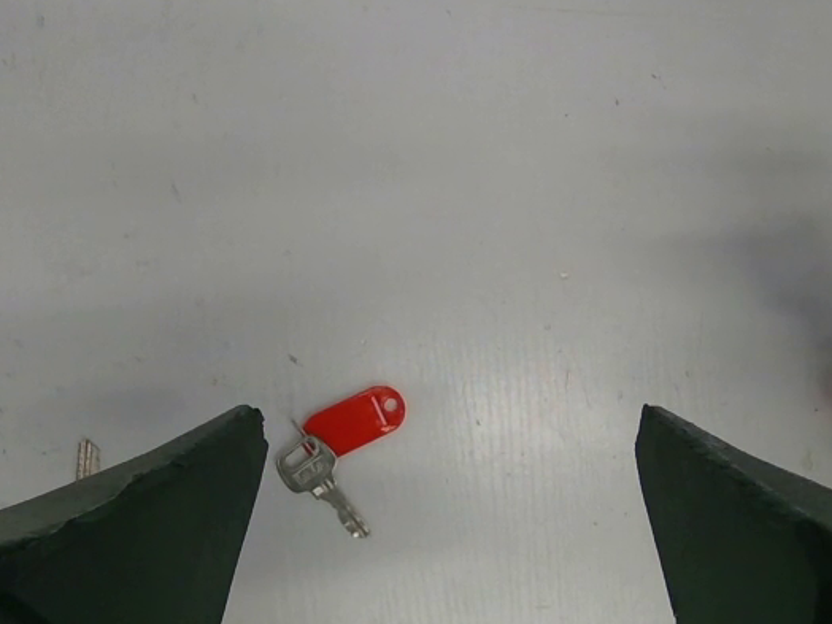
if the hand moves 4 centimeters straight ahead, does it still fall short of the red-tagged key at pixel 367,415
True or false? True.
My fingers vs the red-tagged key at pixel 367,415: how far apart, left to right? That's 3.9 centimeters to the left.
